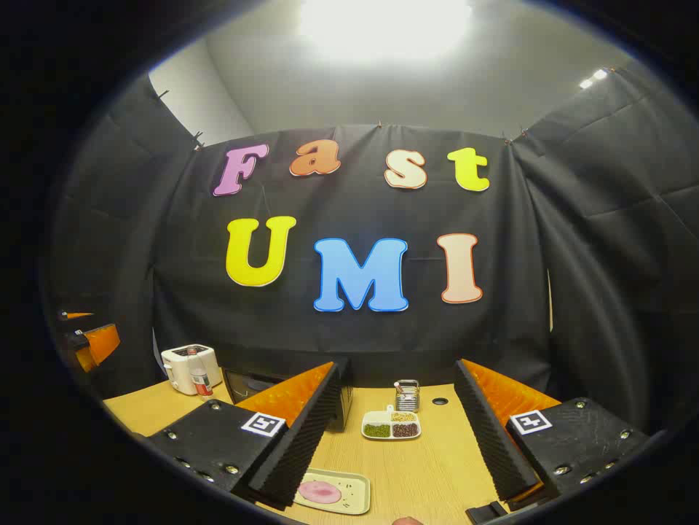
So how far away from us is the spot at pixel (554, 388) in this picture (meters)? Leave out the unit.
0.537
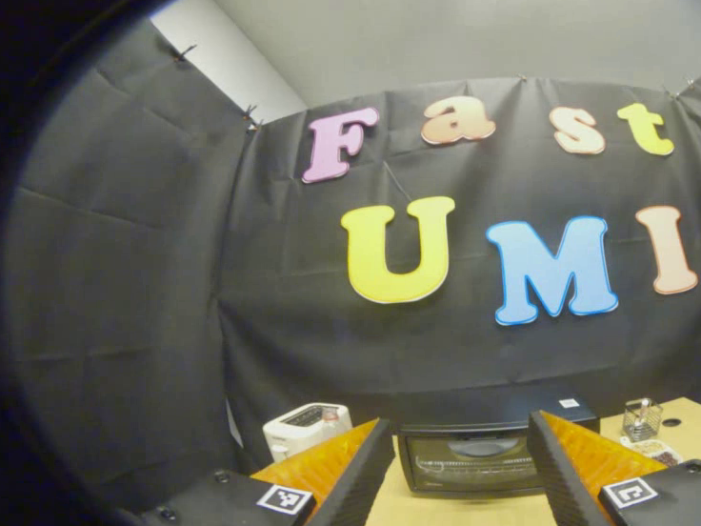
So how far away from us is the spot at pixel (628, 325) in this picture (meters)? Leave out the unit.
0.553
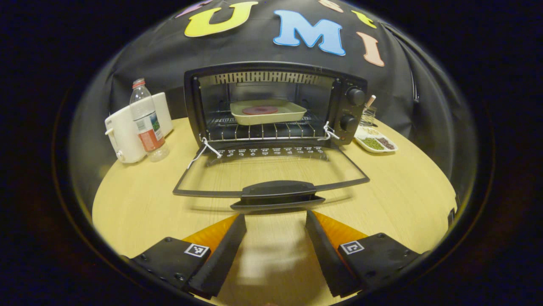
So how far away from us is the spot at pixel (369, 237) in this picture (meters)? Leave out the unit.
0.062
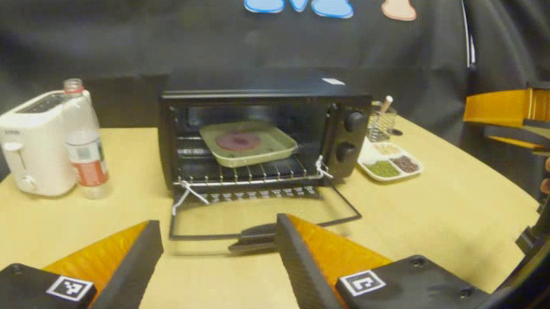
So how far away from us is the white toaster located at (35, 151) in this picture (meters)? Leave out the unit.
0.295
